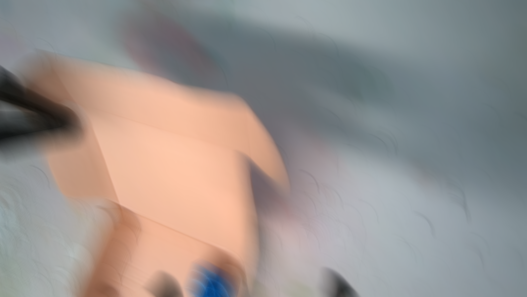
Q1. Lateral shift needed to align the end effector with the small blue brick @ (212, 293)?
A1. 3.4cm to the left

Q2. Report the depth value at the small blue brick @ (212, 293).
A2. Around 22.3cm

